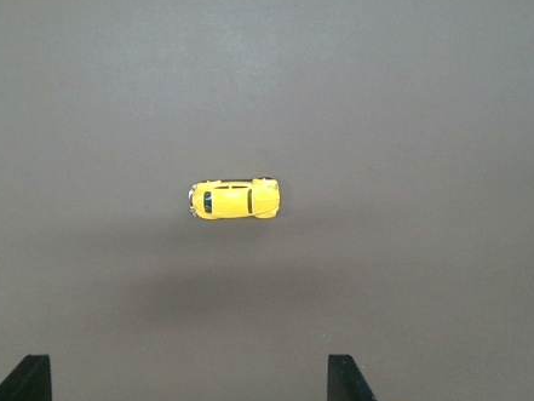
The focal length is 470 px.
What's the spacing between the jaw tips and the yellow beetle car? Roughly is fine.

Around 39 cm, I'd say.

